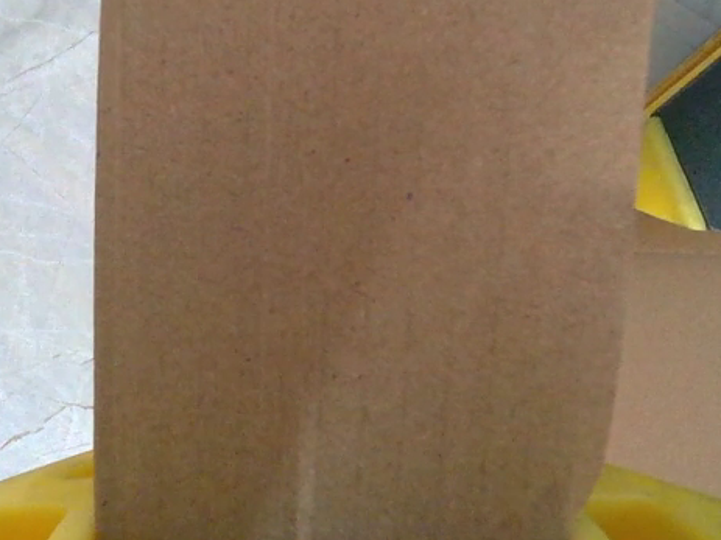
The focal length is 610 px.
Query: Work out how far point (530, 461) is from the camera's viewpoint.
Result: Roughly 6.1 centimeters from the viewpoint.
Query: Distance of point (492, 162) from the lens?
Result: Estimated at 5.6 centimeters.
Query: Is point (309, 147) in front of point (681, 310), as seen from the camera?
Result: Yes
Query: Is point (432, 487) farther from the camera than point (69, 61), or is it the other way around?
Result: point (69, 61)
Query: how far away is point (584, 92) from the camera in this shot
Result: It's about 5.5 centimeters away.
